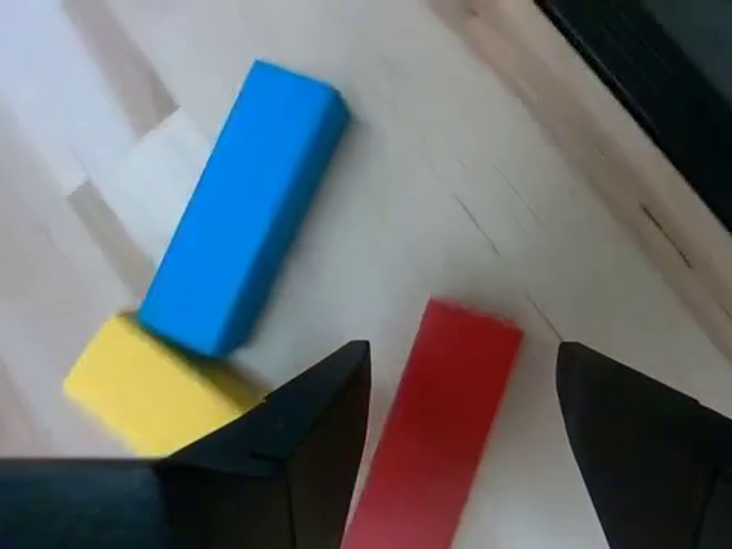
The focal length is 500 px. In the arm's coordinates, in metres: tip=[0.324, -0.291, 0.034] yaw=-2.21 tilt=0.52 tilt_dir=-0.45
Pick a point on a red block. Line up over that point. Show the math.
Red block: pixel (441, 404)
Spot straight below the gripper: (468, 364)
Error right in the image ≈ -0.007 m
Error up in the image ≈ -0.009 m
Image right, in the arm's axes = (cos(yaw), sin(yaw)) = (cos(-2.21), sin(-2.21)) = (-0.597, -0.803)
Image up, in the arm's axes = (-sin(yaw), cos(yaw)) = (0.803, -0.597)
Move = error right * image right + error up * image up = -0.007 * (-0.597, -0.803) + (-0.009) * (0.803, -0.597) = (-0.003, 0.011) m
New position = tip + move = (0.324, -0.291) + (-0.003, 0.011) = (0.321, -0.280) m
Distance to move = sqrt((-0.003)^2 + 0.011^2) = 0.011 m
Lined up to begin with (within 0.02 m)? 0.011 < 0.02, so yes
